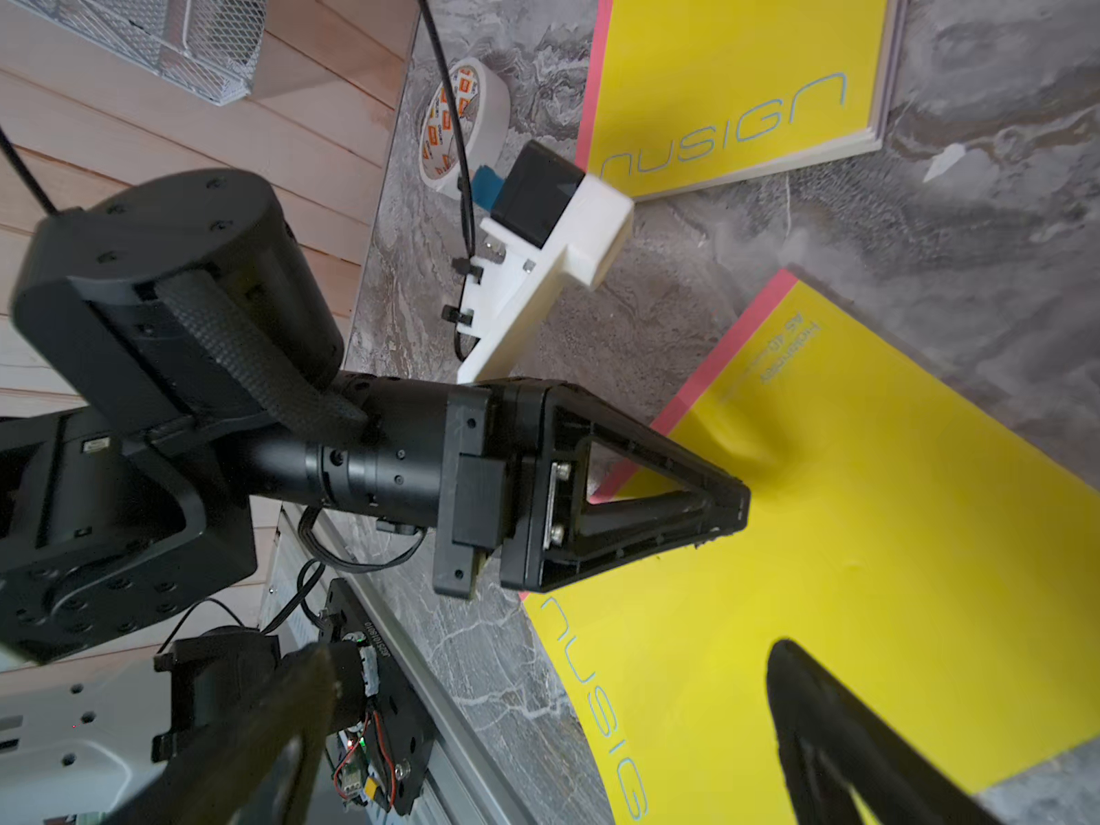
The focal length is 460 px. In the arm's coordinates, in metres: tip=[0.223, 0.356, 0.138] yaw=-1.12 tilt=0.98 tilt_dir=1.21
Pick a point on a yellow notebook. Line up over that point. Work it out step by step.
Yellow notebook: at (737, 90)
Spot straight below the gripper: (783, 592)
Error right in the image ≈ 0.001 m
Error up in the image ≈ 0.202 m
Image right, in the arm's axes = (cos(yaw), sin(yaw)) = (cos(-1.12), sin(-1.12)) = (0.436, -0.900)
Image up, in the arm's axes = (-sin(yaw), cos(yaw)) = (0.900, 0.436)
Move = error right * image right + error up * image up = 0.001 * (0.436, -0.900) + 0.202 * (0.900, 0.436) = (0.182, 0.087) m
Goal = tip + move = (0.223, 0.356) + (0.182, 0.087) = (0.405, 0.443) m
Distance to move = sqrt(0.182^2 + 0.087^2) = 0.202 m
Lined up before moving (within 0.02 m)? 0.202 >= 0.02, so no
